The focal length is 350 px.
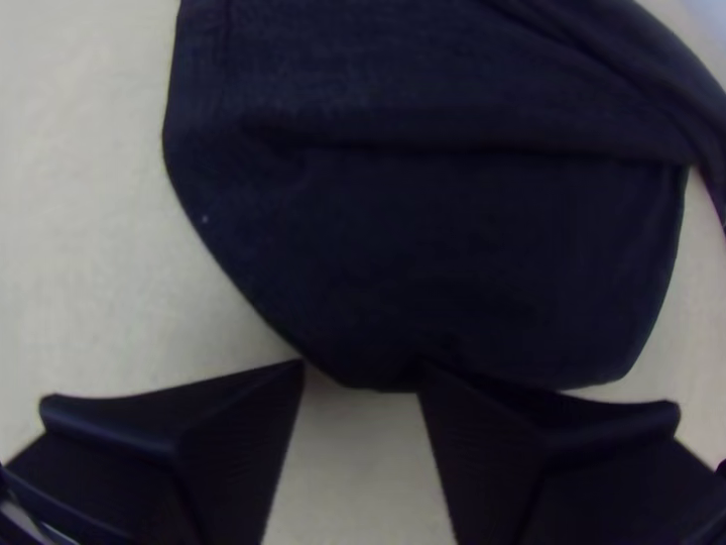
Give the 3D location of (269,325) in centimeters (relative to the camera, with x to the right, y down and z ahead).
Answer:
(-3.3, 1.8, 11.8)

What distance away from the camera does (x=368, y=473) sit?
0.399 ft

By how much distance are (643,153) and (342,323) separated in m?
0.174

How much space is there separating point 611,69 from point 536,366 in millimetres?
159

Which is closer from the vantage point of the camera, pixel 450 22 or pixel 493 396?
pixel 493 396

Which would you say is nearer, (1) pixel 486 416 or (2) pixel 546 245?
(1) pixel 486 416

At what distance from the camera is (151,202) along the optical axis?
112 millimetres

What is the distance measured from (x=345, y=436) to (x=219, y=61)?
155mm

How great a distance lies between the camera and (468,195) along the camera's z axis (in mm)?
124

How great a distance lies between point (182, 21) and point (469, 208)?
0.151m

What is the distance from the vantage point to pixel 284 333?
117mm

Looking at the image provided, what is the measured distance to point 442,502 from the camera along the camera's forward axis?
4.94 inches

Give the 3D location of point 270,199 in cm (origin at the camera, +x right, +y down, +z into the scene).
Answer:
(-3.2, -2.5, 11.5)

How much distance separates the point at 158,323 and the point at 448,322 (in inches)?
4.15

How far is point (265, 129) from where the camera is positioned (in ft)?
0.364

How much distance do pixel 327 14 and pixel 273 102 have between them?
0.170 feet

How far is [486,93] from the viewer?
0.118 meters

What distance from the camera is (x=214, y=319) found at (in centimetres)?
11.5

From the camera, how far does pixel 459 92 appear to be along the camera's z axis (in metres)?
0.118

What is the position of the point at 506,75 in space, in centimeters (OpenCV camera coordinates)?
(6.1, -8.4, 12.1)
